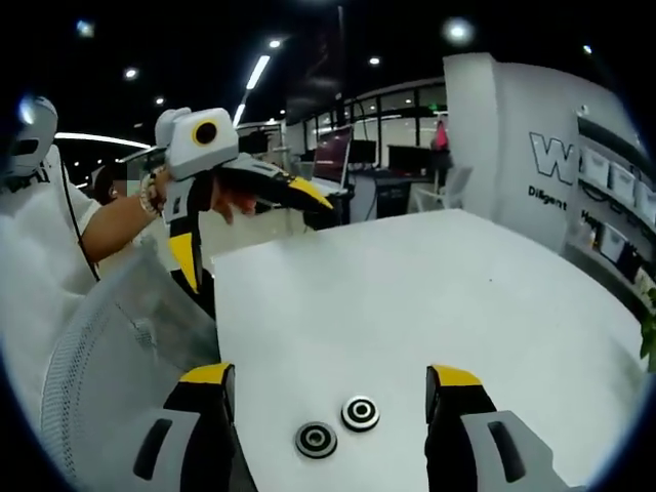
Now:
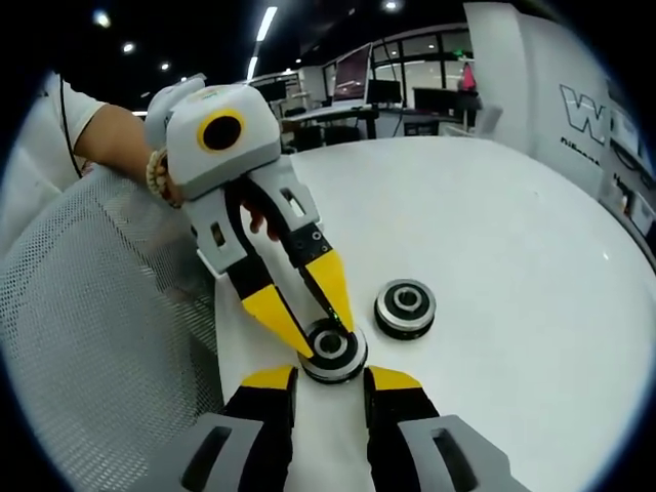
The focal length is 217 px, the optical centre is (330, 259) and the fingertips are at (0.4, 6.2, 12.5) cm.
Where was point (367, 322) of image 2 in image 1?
[336, 420]
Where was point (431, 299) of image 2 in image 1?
[376, 410]
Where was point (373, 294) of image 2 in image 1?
[340, 401]
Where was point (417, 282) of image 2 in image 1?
[370, 397]
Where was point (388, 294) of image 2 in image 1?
[350, 406]
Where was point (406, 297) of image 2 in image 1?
[361, 409]
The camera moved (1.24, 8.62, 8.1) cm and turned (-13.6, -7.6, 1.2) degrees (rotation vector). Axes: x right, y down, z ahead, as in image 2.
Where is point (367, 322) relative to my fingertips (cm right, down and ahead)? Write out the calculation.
In image 1: (336, 420)
Lens distortion: too large to triangulate
Depth by eye ≈ 15.2 cm
Right of the camera ≈ 2.7 cm
Down from the camera ≈ 4.6 cm
Offset = (right, down, depth) − fingertips = (2.7, 4.6, 15.2) − (0.4, 6.2, 12.5) = (2.3, -1.6, 2.7) cm
Is that point where the fingertips would close? no
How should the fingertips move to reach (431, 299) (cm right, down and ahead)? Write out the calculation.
In image 1: (376, 410)
Lens distortion: too large to triangulate
Depth by eye ≈ 13.7 cm
Right of the camera ≈ 6.9 cm
Down from the camera ≈ 2.8 cm
Offset = (right, down, depth) − fingertips = (6.9, 2.8, 13.7) − (0.4, 6.2, 12.5) = (6.5, -3.4, 1.2) cm
Is that point where the fingertips would close? no
